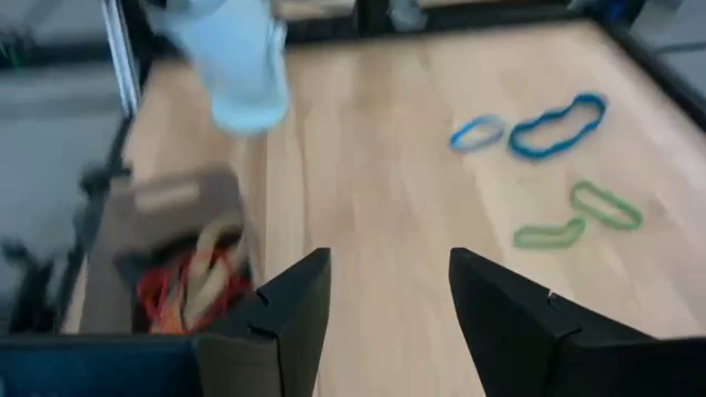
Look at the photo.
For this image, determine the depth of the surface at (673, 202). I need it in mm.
about 378 millimeters
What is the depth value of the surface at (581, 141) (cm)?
about 43.3 centimeters
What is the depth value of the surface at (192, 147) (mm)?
about 450 millimeters
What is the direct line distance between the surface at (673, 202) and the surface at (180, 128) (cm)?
about 58.5 centimeters
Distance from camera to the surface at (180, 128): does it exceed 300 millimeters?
yes
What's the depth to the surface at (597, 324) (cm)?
about 6.1 centimeters
